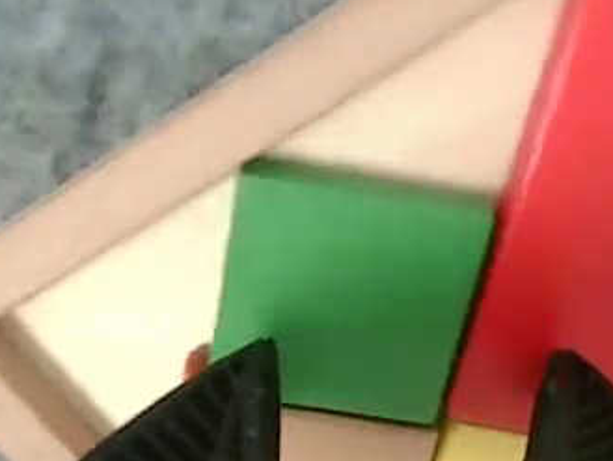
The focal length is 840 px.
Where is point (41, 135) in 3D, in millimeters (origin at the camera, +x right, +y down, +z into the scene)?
(-38, -14, 124)

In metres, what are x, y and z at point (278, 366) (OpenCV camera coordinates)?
(-0.004, 0.020, 0.125)

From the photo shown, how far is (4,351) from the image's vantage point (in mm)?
132

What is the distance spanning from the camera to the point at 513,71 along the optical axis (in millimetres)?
115

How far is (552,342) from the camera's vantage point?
0.12 meters

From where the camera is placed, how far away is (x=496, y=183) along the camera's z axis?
12.1 cm

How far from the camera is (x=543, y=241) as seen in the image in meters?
0.12

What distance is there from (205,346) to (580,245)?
0.06 meters

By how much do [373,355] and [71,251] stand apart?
0.05m

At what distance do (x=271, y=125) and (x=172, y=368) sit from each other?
0.05 metres

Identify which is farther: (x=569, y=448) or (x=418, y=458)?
(x=418, y=458)

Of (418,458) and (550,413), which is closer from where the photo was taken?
(550,413)

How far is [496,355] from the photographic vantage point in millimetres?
125

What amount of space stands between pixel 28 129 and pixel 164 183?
23 millimetres

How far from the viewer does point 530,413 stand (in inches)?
5.03

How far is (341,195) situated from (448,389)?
0.04 meters

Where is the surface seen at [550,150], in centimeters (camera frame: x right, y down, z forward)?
(3.3, -1.1, 11.2)

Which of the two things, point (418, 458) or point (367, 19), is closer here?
point (367, 19)

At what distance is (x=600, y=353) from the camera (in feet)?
0.41

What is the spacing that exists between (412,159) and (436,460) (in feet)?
0.17

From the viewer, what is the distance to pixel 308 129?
119 millimetres
